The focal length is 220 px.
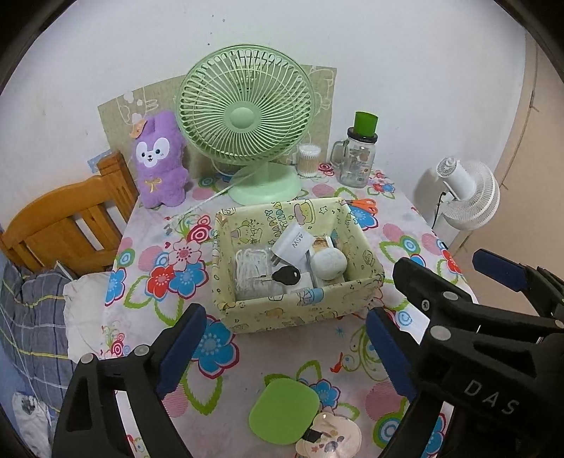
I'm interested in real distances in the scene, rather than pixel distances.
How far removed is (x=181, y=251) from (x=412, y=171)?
2.747ft

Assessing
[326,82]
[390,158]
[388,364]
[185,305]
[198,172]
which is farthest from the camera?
[390,158]

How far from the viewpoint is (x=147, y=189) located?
0.420 metres

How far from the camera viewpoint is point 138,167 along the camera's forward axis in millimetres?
399

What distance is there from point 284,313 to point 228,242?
14.4cm

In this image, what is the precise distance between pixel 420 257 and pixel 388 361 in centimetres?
38.4

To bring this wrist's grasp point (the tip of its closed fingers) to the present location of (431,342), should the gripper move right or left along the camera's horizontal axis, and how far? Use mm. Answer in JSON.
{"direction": "right", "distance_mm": 44}

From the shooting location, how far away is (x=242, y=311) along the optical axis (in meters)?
0.214

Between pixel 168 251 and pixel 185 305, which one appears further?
pixel 168 251

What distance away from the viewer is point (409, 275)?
0.331 feet

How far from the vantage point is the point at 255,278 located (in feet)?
1.033

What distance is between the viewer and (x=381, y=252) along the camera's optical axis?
0.388 metres

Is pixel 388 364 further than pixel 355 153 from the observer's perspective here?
No

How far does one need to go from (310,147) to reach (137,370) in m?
0.557

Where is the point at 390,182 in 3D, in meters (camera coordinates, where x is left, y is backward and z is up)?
(-0.305, -0.552, 0.185)

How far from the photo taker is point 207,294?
328 mm

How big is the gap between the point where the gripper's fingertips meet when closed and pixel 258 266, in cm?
20.8

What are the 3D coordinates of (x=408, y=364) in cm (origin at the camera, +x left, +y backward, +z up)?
(-4.5, -6.1, -4.3)

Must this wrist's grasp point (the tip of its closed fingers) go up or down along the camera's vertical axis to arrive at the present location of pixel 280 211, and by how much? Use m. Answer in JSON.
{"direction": "up", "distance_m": 0.088}

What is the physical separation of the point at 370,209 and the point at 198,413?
510 millimetres

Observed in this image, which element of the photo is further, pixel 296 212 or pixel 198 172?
pixel 198 172

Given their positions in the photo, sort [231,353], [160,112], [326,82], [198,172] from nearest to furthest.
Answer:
[231,353], [160,112], [326,82], [198,172]

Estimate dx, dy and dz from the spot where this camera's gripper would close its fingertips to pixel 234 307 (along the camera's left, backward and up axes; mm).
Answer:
(50, -79, -27)

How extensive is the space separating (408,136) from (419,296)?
2.427 ft

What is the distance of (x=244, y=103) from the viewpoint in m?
0.253

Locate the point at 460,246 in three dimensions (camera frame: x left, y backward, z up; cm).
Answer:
(-119.2, -110.8, -0.2)

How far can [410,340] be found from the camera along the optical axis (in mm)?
73
